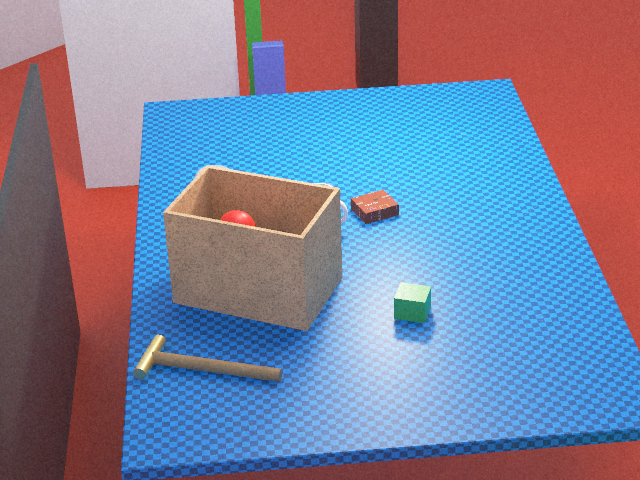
Prompt: Width across the box near column 374, row 206, please.
a: 0.5 feet b: 0.3 feet
Response: b

Prompt: Okay, the box near column 374, row 206 versus the hammer near column 199, row 364: which one's closer to the camera?
a: the hammer b: the box
Response: a

Prompt: Depth estimate for the block near column 412, row 302, please.
a: 28.6 feet b: 15.7 feet c: 8.7 feet d: 4.8 feet
Response: c

